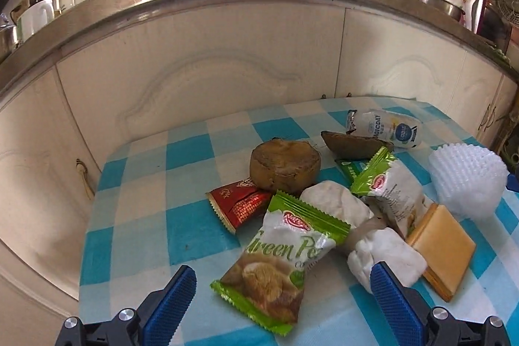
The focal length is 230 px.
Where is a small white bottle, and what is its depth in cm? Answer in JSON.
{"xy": [388, 126], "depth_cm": 22.9}
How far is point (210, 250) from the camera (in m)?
0.16
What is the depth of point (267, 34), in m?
0.23
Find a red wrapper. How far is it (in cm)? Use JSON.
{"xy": [239, 200], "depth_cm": 16.8}
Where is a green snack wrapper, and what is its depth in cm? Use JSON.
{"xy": [282, 258], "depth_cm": 12.8}
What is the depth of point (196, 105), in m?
0.28
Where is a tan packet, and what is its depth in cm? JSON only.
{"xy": [443, 253], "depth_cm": 13.6}
